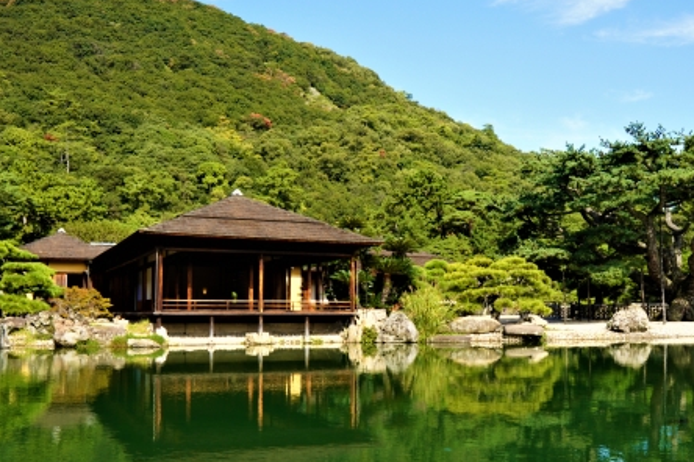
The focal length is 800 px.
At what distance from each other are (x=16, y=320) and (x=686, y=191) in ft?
75.0

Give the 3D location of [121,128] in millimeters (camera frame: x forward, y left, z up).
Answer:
(58076, 15886, 7210)

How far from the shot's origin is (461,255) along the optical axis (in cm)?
3850

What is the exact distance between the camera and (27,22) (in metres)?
76.3

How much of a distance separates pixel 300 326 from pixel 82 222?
21.0m

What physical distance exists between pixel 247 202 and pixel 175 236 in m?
3.72

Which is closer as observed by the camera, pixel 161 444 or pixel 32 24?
pixel 161 444

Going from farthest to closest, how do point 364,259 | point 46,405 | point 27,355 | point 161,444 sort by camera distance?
point 364,259 → point 27,355 → point 46,405 → point 161,444

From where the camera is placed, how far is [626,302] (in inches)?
1461

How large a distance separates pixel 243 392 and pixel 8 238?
85.8 ft

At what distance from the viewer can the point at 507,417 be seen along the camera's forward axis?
10989mm

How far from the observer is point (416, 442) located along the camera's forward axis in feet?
30.4

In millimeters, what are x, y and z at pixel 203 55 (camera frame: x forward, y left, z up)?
(80333, 13959, 17226)

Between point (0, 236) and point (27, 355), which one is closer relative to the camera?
point (27, 355)

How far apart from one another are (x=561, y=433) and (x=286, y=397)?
4.88 m

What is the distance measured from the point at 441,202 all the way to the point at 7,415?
109ft

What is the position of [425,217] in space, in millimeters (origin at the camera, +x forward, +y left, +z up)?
(42190, -4160, 698)

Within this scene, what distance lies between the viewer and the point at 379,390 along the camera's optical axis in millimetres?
13790

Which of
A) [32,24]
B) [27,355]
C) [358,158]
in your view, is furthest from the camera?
[32,24]

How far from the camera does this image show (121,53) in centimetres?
7579

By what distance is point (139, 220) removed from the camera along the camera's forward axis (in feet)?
144

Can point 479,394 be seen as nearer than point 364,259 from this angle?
Yes

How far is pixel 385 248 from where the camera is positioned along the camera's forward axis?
30.8 m
